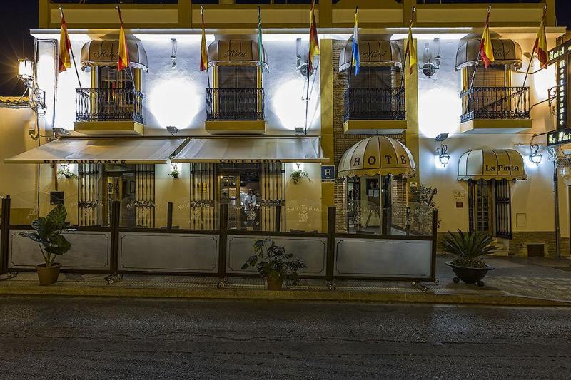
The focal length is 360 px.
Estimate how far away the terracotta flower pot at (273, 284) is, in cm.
764.8
